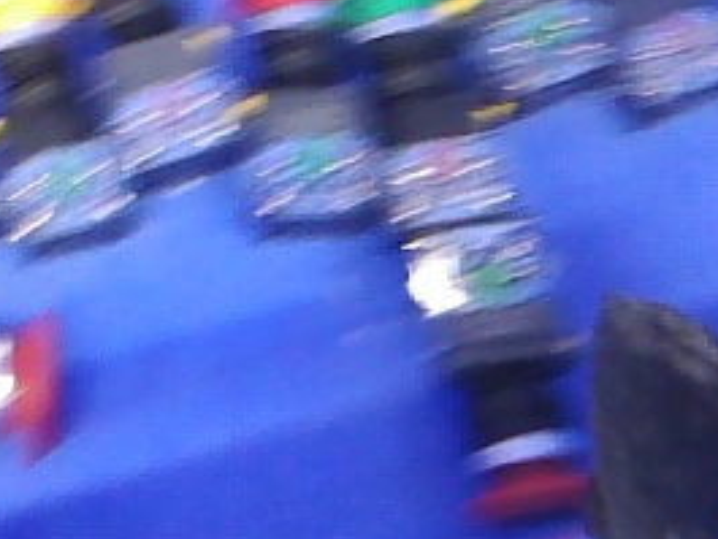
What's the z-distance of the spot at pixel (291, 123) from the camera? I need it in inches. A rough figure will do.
15 inches
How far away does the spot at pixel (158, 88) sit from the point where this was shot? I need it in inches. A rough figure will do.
15 inches
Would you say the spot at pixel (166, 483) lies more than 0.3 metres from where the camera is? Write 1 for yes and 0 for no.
1
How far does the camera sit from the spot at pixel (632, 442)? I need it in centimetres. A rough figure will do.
11 centimetres
